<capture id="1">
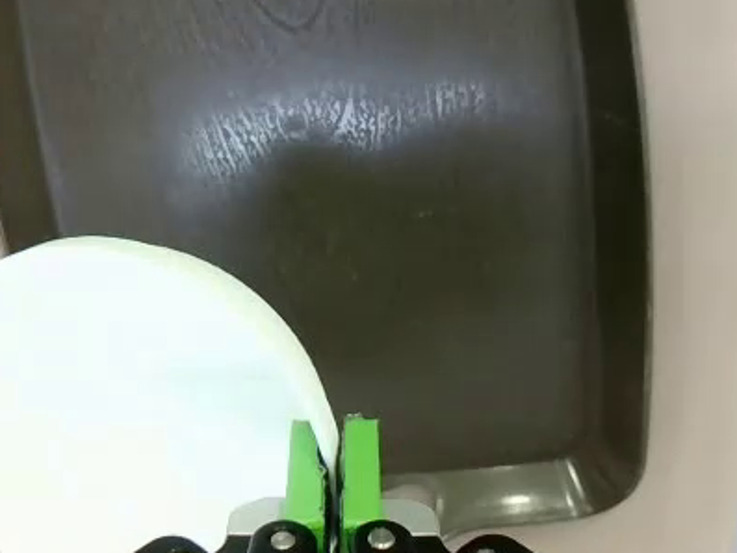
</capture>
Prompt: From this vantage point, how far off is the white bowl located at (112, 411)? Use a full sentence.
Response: From the lens, the white bowl located at (112, 411) is about 0.166 m away.

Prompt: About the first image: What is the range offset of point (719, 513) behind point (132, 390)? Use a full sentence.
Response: The distance from the camera to point (719, 513) exceeds that to point (132, 390) by 0.160 m.

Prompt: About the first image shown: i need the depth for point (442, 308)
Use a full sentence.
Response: Relative to the camera, point (442, 308) sits at a depth of 0.301 m.

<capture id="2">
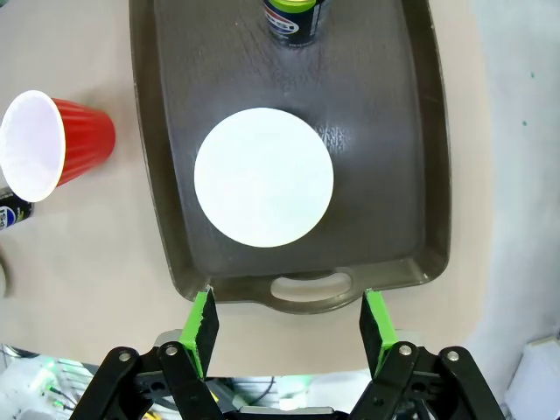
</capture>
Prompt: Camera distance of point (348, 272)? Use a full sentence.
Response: The estimated depth of point (348, 272) from the camera is 0.325 m.

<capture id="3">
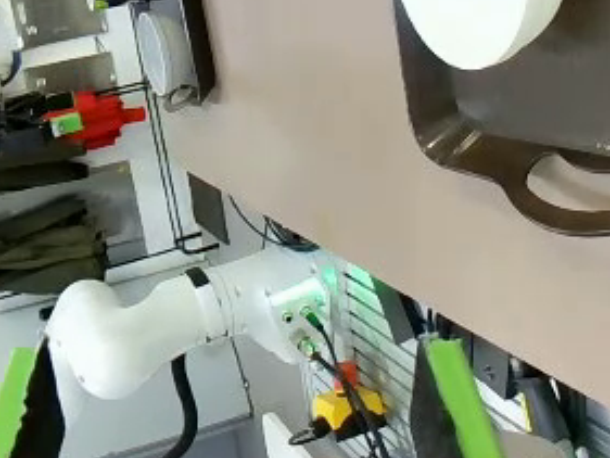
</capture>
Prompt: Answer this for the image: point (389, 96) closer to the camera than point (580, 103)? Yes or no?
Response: No.

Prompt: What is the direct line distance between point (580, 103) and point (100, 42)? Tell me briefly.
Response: Straight-line distance, point (580, 103) to point (100, 42): 4.057 m.

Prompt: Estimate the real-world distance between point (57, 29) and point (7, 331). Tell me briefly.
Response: The distance separating point (57, 29) and point (7, 331) is roughly 1.895 m.

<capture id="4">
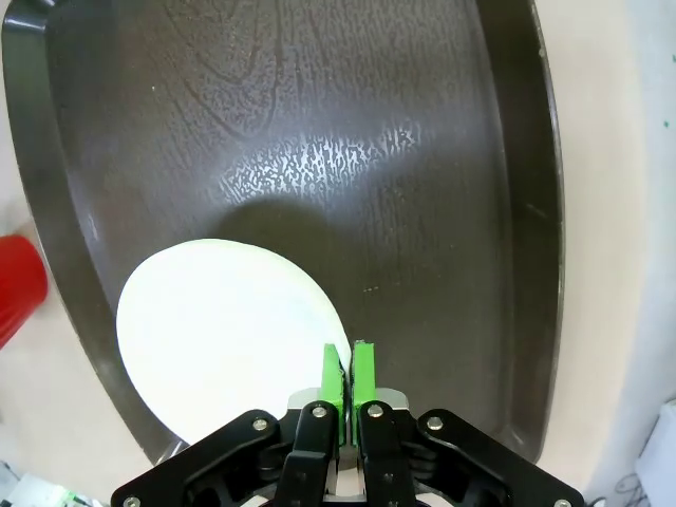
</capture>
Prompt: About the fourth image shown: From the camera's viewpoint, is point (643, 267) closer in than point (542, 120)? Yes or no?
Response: No.

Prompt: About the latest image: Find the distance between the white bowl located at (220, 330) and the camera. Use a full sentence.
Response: The white bowl located at (220, 330) has a depth from the camera of 0.157 m.

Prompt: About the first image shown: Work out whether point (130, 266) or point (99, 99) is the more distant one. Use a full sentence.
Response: In terms of distance to the camera, between point (130, 266) and point (99, 99) the larger belongs to point (99, 99).

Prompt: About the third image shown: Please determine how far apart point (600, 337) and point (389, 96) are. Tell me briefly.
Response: As the crow flies, point (600, 337) to point (389, 96) is 0.243 m.

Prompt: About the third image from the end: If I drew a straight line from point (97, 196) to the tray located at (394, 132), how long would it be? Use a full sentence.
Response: From point (97, 196) to the tray located at (394, 132) it is 0.331 m.

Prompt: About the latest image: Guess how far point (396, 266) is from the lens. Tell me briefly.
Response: The camera sees point (396, 266) at a depth of 0.191 m.

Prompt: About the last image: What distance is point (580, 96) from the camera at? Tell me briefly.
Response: Point (580, 96) appears at a camera distance of 0.148 m.

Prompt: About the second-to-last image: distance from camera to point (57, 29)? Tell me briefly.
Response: The z-distance from the camera to point (57, 29) is 4.032 m.

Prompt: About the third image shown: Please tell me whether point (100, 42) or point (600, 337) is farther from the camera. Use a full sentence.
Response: Between point (600, 337) and point (100, 42), the one that lies farther from the camera is point (100, 42).

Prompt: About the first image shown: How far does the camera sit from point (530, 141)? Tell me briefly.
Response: Point (530, 141) lies at roughly 0.276 m from the camera.

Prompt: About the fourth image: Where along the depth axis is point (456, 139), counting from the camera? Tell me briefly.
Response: The scene depth at point (456, 139) is 0.165 m.

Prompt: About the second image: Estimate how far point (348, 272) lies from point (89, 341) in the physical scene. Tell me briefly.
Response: As the crow flies, point (89, 341) to point (348, 272) is 0.391 m.

